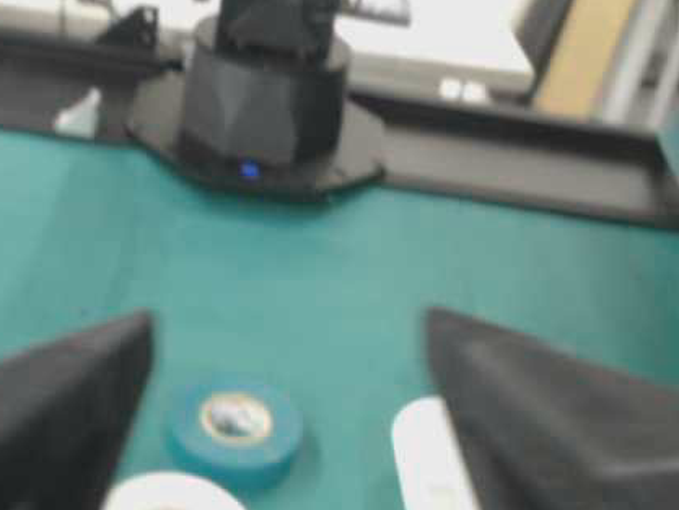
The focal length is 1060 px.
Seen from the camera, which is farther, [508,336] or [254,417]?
[254,417]

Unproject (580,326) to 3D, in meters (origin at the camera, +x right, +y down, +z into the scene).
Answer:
(0.158, 0.047, 0.699)

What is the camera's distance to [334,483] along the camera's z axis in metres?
0.54

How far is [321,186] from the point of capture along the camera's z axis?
2.479 ft

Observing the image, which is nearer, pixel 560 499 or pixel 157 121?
pixel 560 499

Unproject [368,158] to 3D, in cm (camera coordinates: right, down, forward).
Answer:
(2.2, -7.2, 80.2)

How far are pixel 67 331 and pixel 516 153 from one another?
447 mm

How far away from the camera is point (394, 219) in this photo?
77.6cm

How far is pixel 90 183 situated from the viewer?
2.425 feet

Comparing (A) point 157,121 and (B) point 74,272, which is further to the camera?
(A) point 157,121

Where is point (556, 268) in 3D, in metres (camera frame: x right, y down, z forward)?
(0.154, 0.009, 0.759)

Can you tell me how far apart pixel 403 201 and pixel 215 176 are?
0.480ft

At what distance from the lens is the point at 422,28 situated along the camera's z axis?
1.22 metres

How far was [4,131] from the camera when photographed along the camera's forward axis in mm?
777

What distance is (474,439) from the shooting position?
13.9cm

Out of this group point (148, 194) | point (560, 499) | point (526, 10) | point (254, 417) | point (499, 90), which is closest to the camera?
point (560, 499)

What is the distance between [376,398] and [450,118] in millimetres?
390

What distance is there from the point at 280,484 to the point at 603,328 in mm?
278

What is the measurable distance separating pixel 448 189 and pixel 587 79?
1712 millimetres

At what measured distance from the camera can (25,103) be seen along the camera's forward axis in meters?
0.82

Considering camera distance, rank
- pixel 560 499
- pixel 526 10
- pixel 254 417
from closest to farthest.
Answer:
pixel 560 499
pixel 254 417
pixel 526 10

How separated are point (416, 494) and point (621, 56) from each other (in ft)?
7.12

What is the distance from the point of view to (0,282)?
62.5 centimetres
